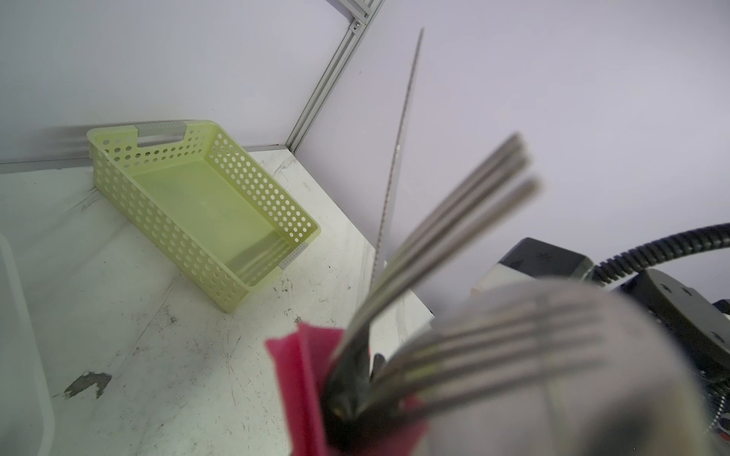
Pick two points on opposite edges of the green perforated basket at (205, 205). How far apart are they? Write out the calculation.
True size ~ 21.9 cm
Edge pixels: (149, 239), (239, 146)
Size in pixels = sqrt((239 - 149)**2 + (239 - 146)**2) = 129 px
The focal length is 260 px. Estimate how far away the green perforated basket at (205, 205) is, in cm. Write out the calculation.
Depth = focal length * true size / size in pixels = 260 * 21.9 / 129 = 44.1 cm
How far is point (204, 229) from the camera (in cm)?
43.9
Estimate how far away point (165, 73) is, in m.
0.41
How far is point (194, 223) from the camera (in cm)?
43.4
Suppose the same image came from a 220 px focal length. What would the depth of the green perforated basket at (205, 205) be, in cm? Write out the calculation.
Depth = focal length * true size / size in pixels = 220 * 21.9 / 129 = 37.3 cm
